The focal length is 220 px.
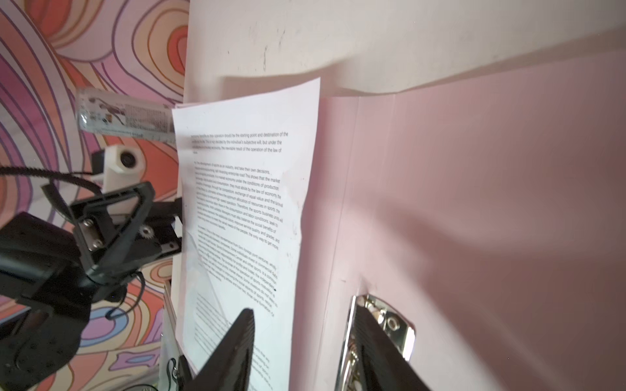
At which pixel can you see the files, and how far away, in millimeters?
(244, 203), 202 millimeters

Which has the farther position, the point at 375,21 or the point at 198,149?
the point at 198,149

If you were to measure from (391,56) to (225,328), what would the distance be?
27.5cm

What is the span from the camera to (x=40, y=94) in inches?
14.60

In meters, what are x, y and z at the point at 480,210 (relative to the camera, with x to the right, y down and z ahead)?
(0.072, 0.006, 0.088)

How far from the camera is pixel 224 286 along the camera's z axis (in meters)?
0.241

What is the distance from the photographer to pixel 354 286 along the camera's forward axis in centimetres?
13.5

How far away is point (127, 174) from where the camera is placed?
275 millimetres

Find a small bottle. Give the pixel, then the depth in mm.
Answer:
[125,116], 309 mm

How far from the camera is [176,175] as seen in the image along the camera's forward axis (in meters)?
0.537

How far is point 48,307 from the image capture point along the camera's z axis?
23.8cm

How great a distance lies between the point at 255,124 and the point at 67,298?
297 millimetres

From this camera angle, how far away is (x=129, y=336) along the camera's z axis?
0.590 m

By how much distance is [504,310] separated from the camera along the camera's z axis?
84 millimetres

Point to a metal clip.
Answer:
[390,325]

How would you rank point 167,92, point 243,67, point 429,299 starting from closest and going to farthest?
point 429,299, point 243,67, point 167,92

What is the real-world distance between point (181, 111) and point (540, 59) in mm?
314

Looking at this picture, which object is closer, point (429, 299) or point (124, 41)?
point (429, 299)

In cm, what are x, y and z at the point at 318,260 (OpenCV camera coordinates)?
(1.2, 4.2, 15.1)

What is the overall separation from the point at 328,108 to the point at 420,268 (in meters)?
0.103
